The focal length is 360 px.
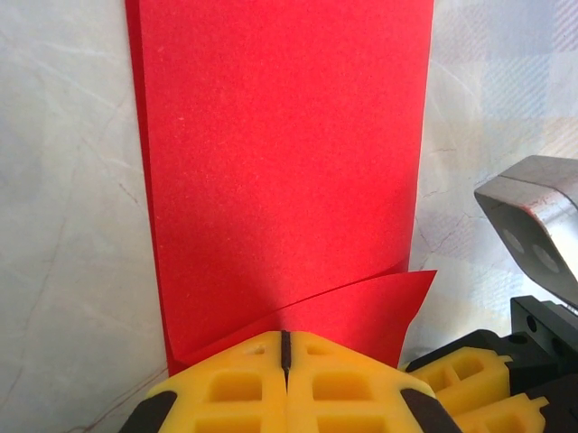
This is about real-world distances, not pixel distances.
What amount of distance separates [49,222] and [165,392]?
0.035 m

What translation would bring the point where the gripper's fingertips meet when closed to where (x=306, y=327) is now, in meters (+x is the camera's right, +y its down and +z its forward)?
(0.006, -0.004, 0.008)

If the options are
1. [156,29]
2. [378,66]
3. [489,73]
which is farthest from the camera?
[489,73]

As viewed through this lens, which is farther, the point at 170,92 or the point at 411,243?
the point at 411,243

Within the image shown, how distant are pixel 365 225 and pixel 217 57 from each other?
0.067m

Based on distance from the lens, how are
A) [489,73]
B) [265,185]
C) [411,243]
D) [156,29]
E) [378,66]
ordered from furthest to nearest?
[489,73] > [411,243] > [378,66] > [265,185] > [156,29]

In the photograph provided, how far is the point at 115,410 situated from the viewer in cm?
6.7

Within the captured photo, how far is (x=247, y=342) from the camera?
0.272ft

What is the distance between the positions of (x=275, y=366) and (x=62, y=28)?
6.8cm

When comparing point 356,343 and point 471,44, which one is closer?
point 356,343

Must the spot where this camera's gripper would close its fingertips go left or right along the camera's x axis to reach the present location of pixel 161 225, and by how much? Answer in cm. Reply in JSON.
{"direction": "left", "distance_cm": 2.4}

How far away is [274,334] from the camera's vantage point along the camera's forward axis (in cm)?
8.6

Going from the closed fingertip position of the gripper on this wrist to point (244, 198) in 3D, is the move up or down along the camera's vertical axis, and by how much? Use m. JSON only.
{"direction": "up", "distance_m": 0.040}

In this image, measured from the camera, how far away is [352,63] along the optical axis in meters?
0.095

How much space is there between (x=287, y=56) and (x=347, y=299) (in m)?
0.072

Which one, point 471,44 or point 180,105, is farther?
point 471,44

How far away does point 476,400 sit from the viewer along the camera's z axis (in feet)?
0.404

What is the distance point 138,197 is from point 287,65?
4.4cm

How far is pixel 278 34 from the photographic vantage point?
7.8 cm

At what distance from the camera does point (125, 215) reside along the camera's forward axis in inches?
2.46

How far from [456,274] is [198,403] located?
15.5 centimetres

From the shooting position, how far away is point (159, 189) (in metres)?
0.066

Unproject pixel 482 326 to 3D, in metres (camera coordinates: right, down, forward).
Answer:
(0.128, 0.070, 0.226)

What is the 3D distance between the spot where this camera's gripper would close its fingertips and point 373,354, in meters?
0.050

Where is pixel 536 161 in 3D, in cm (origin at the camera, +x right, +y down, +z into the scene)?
(8.3, -1.8, 11.5)

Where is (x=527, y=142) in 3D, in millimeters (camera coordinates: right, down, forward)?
(159, -49, 228)

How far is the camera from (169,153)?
66 millimetres
